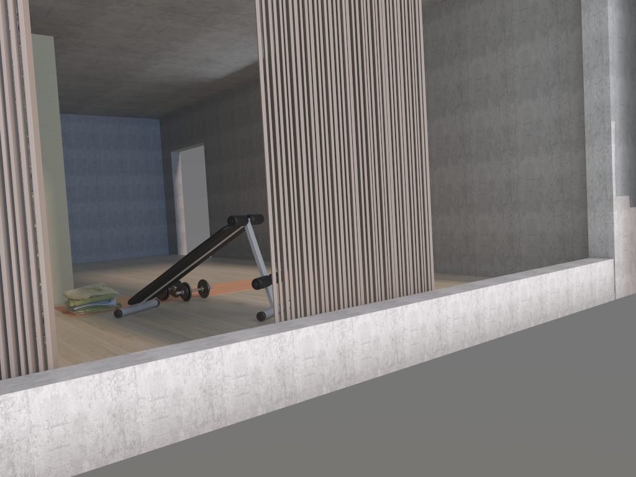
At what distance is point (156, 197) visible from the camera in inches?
442

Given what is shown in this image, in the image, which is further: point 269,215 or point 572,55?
point 572,55

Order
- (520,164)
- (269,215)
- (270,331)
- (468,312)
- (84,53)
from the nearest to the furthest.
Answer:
(270,331) → (269,215) → (468,312) → (520,164) → (84,53)

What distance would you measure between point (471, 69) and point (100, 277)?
5381 millimetres

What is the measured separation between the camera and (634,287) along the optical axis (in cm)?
434

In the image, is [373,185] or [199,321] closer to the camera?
[373,185]

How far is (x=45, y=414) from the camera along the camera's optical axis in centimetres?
172

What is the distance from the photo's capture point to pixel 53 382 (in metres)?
1.74

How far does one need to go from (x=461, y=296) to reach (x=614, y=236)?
1.85 meters

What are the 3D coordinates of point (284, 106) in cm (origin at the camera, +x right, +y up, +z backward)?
(-16, 61, -255)

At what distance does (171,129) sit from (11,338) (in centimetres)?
951

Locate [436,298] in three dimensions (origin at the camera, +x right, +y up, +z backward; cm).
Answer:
(62, -31, -287)

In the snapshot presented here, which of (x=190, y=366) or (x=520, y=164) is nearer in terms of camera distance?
(x=190, y=366)

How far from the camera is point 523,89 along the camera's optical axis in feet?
16.2

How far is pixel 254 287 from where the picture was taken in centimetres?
386

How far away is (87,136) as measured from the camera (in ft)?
34.1

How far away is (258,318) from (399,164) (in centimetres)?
154

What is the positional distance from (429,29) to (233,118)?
13.5 feet

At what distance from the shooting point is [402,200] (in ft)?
9.93

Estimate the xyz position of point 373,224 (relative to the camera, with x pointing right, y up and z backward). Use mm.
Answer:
(289, 73, -2868)

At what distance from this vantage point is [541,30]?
4.76 metres

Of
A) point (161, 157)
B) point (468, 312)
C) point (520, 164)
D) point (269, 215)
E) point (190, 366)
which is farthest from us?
point (161, 157)

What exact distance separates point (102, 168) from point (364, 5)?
8901mm
